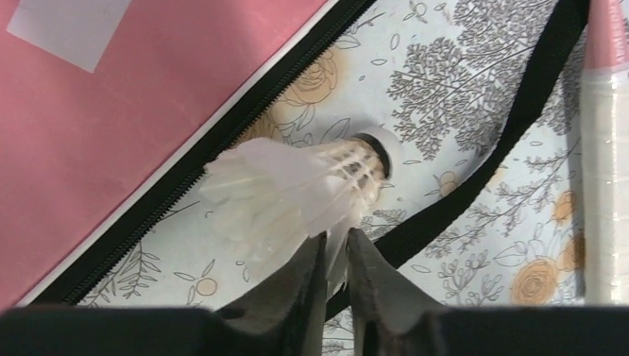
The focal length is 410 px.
<question>How far from the camera would you say pixel <545, 160> is?
A. 14.7 inches
B. 23.4 inches
C. 9.3 inches
D. 5.8 inches</question>
<answer>C</answer>
<question>What distance separates pixel <45, 61> from pixel <574, 224>?
A. 17.6 inches
B. 11.5 inches</question>
<answer>B</answer>
<question>Tell me how far into the scene pixel <10, 64> sits, measured from the camera.
A. 11.8 inches
B. 8.0 inches
C. 5.4 inches</question>
<answer>C</answer>
<question>Is pixel <356, 144> nearer the camera than pixel <121, 3> is?
A. Yes
B. No</question>
<answer>B</answer>
<question>Judging from the image, how far is pixel <356, 144> from pixel <534, 110>?
A. 7.1 inches
B. 4.2 inches
C. 11.9 inches</question>
<answer>B</answer>
<question>What's the depth of pixel <45, 61> in this frame?
A. 1.8 inches
B. 5.5 inches
C. 3.2 inches
D. 1.0 inches</question>
<answer>B</answer>
<question>does the camera sit more than 10 inches from pixel <534, 110>
A. Yes
B. No</question>
<answer>B</answer>
